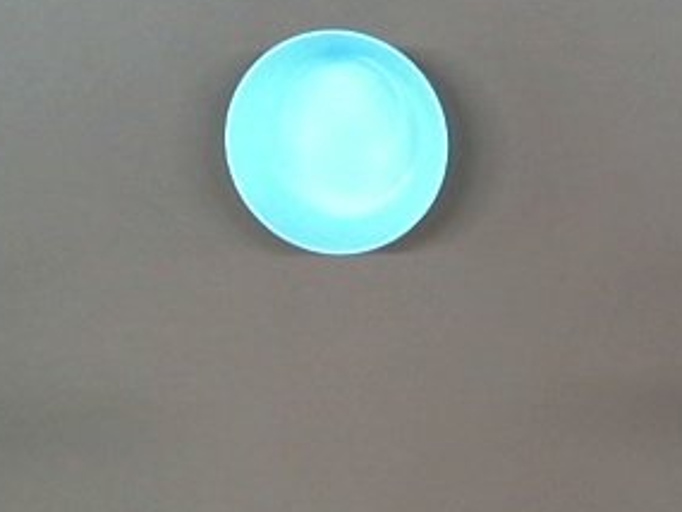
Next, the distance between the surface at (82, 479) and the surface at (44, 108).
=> ~23.7cm
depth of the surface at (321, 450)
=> ~60.1cm
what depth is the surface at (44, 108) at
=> ~57.0cm
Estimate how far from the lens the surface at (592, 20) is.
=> ~52.2cm
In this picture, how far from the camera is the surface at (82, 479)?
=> ~62.4cm
